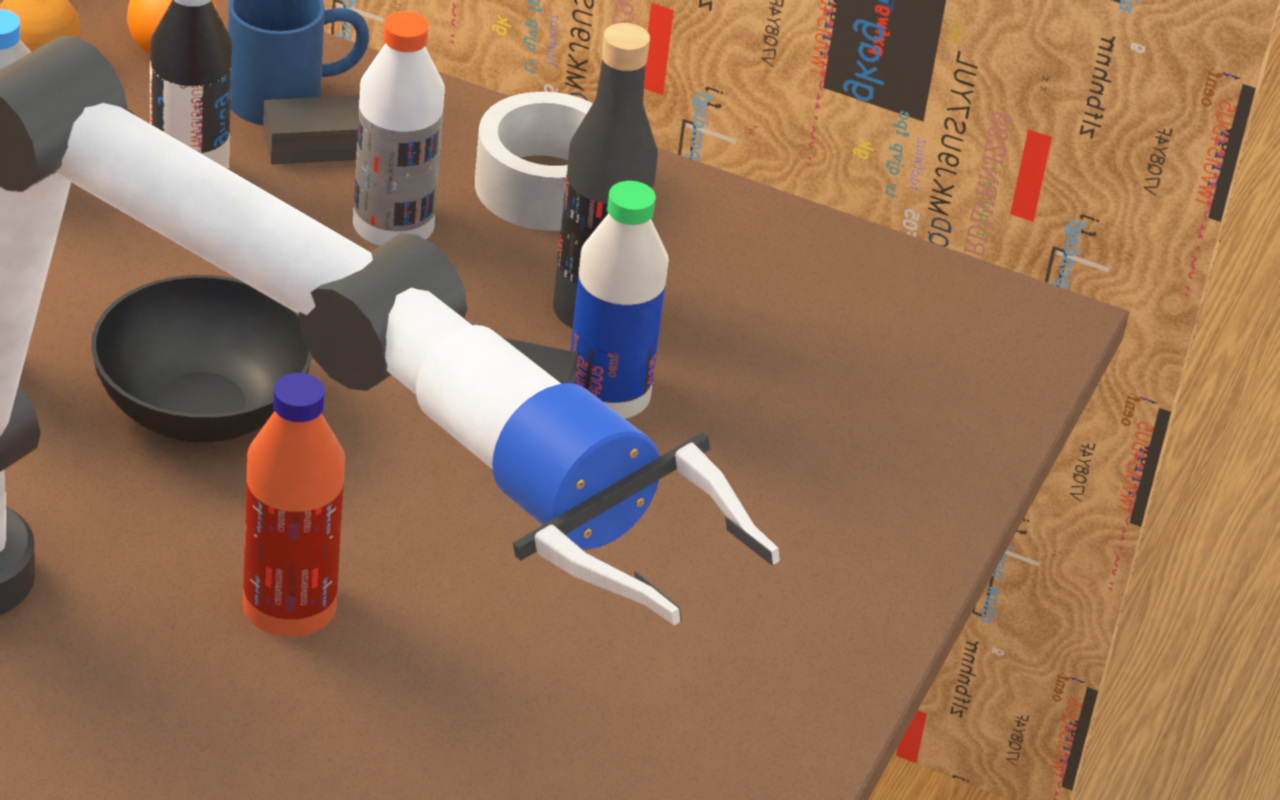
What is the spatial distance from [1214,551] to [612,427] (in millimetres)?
1835

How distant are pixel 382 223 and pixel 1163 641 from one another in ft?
3.979

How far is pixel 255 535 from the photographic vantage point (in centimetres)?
212.2

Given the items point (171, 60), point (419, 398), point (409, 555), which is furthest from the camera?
point (171, 60)

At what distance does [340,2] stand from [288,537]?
3.187ft

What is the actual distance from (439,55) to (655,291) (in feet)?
2.429

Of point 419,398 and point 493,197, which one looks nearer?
point 419,398

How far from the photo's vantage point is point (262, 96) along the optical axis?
100.07 inches

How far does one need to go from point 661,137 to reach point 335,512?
2.885 ft

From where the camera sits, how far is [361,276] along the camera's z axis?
1.873 m

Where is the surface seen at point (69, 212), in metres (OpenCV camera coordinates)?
(-0.402, -0.132, 2.461)

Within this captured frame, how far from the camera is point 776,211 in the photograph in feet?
8.338

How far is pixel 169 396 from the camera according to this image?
7.603 feet

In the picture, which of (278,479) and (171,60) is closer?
(278,479)

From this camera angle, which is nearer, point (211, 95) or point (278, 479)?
point (278, 479)

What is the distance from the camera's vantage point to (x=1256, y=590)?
345.3 cm

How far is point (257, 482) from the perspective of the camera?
2.093 metres

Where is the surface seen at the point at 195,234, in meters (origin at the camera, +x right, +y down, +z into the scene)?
(-0.239, -0.089, 1.873)

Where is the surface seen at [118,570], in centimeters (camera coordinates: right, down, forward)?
(-32.8, 10.7, 219.4)

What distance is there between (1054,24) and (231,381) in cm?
74.8

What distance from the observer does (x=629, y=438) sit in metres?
1.758

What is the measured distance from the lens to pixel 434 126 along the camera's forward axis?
2412 millimetres

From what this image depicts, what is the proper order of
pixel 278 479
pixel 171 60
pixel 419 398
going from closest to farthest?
1. pixel 419 398
2. pixel 278 479
3. pixel 171 60
